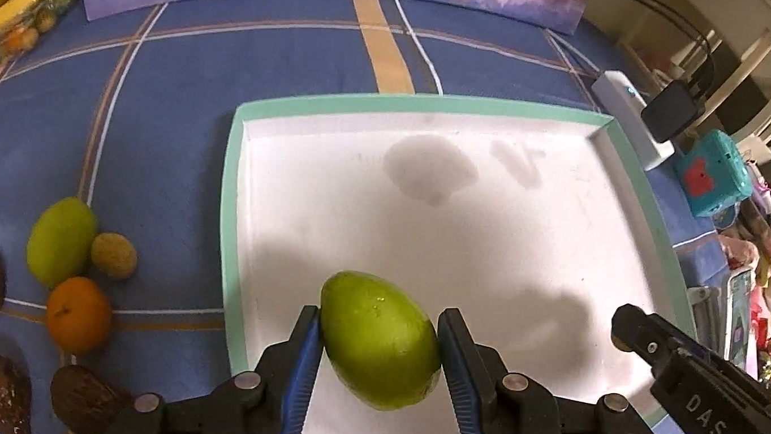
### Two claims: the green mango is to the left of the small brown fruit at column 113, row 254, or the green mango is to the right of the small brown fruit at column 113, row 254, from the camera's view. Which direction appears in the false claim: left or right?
left

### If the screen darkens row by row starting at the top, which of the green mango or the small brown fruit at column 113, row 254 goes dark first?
the small brown fruit

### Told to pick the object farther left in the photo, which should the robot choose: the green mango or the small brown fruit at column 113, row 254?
the small brown fruit

